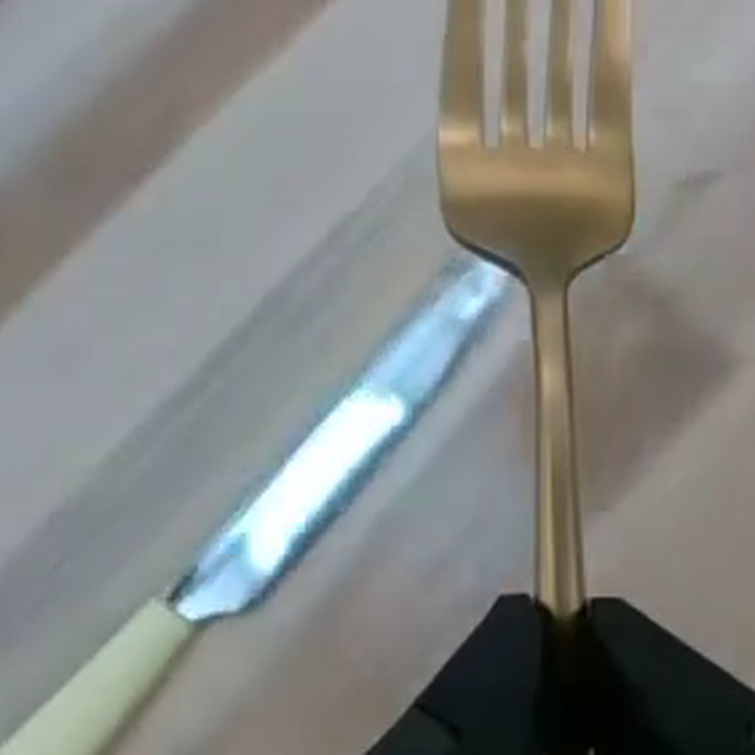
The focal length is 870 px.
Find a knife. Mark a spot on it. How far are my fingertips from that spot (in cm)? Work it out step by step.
Where the fingertips would meet: at (565, 639), depth ≈ 11.0 cm
Knife: at (52, 750), depth ≈ 17.9 cm
Forward = object depth - fingertip depth = 17.9 - 11.0 = 6.9 cm
Right of the fingertips ≈ -10.0 cm
Down from the fingertips ≈ 3.6 cm
Total distance = sqrt(forward^2 + right^2 + down^2) = sqrt(6.9^2 + (-10.0)^2 + 3.6^2) = 12.7 cm
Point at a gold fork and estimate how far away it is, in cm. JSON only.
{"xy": [539, 196], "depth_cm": 11.7}
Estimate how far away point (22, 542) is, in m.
0.191
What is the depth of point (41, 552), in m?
0.190
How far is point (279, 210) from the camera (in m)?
0.200
